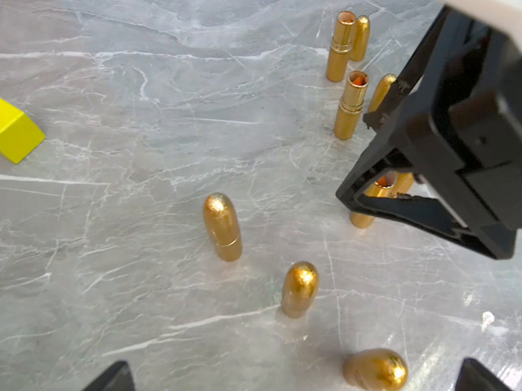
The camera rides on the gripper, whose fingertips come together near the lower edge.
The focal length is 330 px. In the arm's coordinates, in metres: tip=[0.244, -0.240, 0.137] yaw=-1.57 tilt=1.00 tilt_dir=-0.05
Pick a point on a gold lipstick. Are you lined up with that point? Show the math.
Gold lipstick: pixel (342, 42)
Spot straight below the gripper: (280, 386)
Gap right in the picture: about 0.046 m
Gap up in the picture: about 0.242 m
Picture right, in the arm's axes = (cos(yaw), sin(yaw)) = (cos(-1.57), sin(-1.57)) = (0.001, -1.000)
Picture up, in the arm's axes = (-sin(yaw), cos(yaw)) = (1.000, 0.001)
Move = gap right * picture right + gap up * picture up = 0.046 * (0.001, -1.000) + 0.242 * (1.000, 0.001) = (0.242, -0.046) m
Goal = tip + move = (0.244, -0.240) + (0.242, -0.046) = (0.486, -0.286) m
Length of the move = sqrt(0.242^2 + (-0.046)^2) = 0.246 m
Lined up (within 0.02 m)? 0.246 >= 0.02, so no
